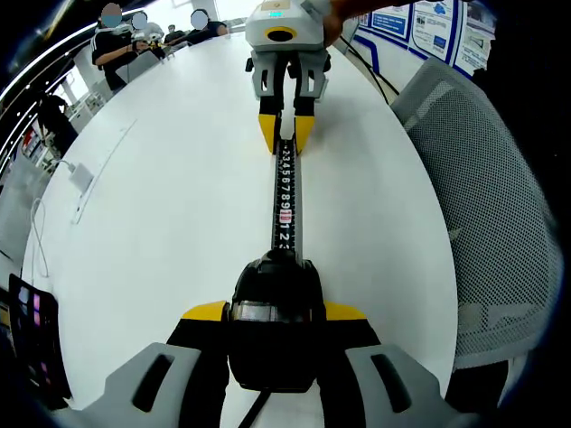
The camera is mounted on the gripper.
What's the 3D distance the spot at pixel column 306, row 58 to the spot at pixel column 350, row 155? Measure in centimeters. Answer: The distance from the spot at pixel column 306, row 58 to the spot at pixel column 350, row 155 is 13.5 cm.
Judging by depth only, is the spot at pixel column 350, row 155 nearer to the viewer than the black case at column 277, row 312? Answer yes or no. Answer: no
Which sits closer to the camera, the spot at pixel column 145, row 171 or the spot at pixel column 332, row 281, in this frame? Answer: Weighing the spot at pixel column 145, row 171 against the spot at pixel column 332, row 281 for camera distance, the nearer is the spot at pixel column 332, row 281.
